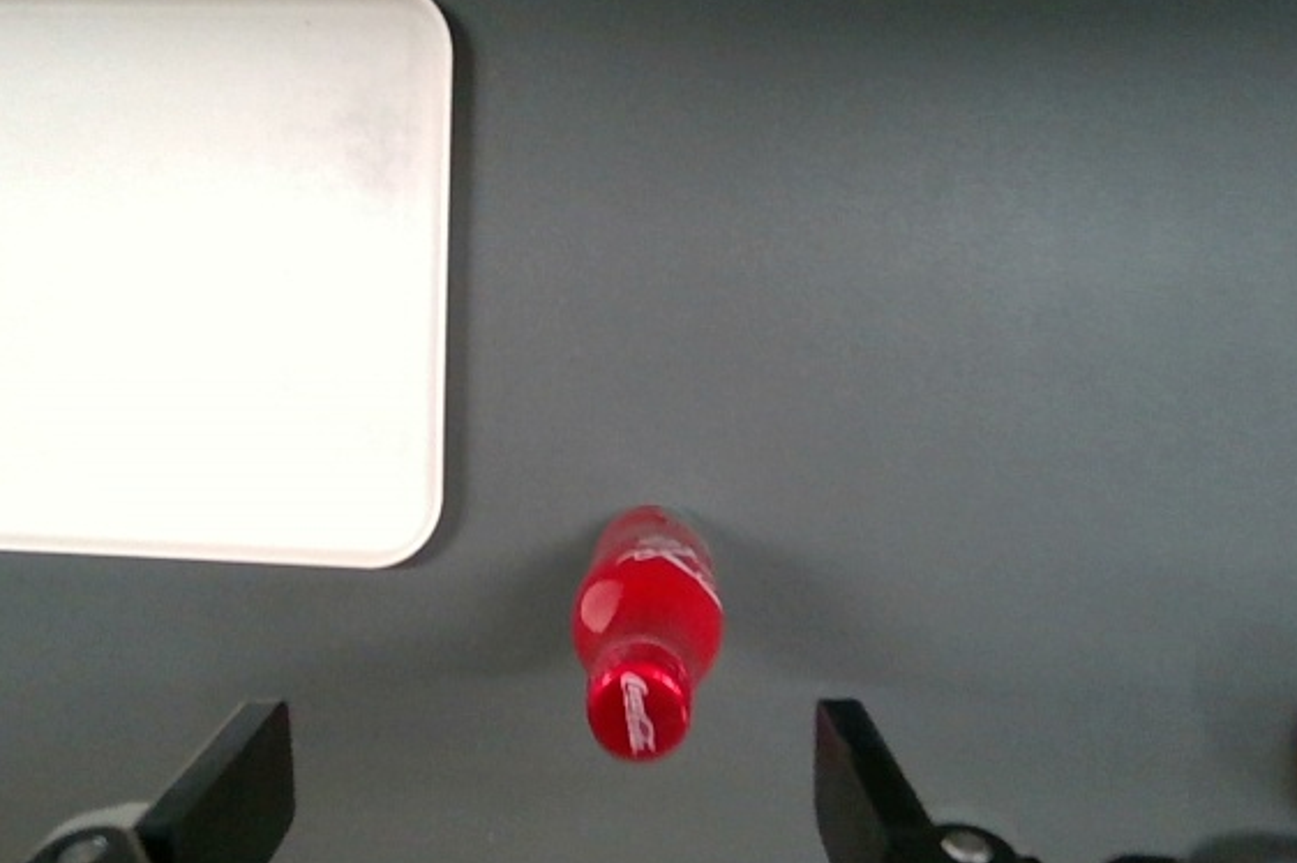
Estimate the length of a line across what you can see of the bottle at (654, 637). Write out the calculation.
Physical size: about 4.8 cm
Edge pixels: (575, 607), (714, 661)
Apparent size = sqrt((714 - 575)^2 + (661 - 607)^2) = 149 px
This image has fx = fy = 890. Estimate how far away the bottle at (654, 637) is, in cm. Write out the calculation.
Distance from the camera = focal length * physical size / apparent size = 890 * 4.8 / 149 = 28.7 cm
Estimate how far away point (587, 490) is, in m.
0.412
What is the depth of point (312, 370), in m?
0.415
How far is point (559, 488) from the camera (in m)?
0.413
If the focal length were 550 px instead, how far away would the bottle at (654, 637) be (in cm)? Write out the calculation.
Distance from the camera = focal length * physical size / apparent size = 550 * 4.8 / 149 = 17.7 cm
